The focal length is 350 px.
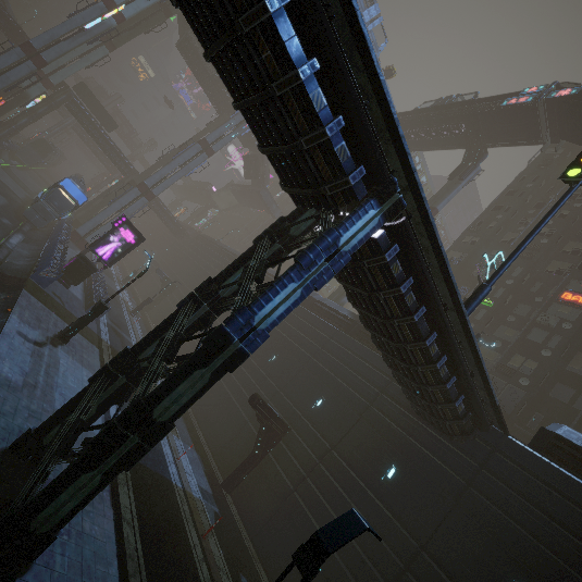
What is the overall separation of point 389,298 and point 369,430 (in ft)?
36.1

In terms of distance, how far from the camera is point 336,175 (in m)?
8.73

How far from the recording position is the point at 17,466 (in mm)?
9058

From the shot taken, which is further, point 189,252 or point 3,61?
point 189,252

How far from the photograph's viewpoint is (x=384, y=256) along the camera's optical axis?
391 inches

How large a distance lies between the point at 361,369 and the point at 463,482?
26.3 ft

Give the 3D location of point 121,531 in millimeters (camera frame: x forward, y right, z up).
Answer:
(10602, -4937, -6950)

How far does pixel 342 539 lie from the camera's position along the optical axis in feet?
16.9

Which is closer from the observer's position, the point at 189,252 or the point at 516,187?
the point at 516,187

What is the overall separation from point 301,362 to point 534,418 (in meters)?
17.5

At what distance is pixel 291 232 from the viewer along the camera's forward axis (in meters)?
11.4

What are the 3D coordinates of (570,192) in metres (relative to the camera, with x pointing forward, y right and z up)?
(14.06, 11.45, 4.09)

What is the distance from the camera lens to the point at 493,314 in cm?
3206

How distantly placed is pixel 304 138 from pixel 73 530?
36.8 feet

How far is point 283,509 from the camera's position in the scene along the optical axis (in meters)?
18.7

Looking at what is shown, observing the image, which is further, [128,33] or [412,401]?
[128,33]

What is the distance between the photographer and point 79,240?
38478mm

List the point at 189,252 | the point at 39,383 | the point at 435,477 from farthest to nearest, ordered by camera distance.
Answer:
the point at 189,252 → the point at 435,477 → the point at 39,383

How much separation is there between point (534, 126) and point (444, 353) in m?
33.4

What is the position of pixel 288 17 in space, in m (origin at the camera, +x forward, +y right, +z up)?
(6.77, -0.04, 5.61)

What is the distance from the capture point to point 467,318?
38.5 feet

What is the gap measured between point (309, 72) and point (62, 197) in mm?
33665

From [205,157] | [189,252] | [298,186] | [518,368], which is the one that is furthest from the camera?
[189,252]
